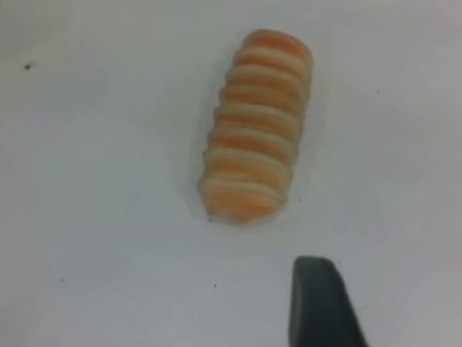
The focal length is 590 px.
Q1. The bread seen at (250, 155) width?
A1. About 6.2 centimeters

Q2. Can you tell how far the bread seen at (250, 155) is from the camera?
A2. About 39.6 centimeters

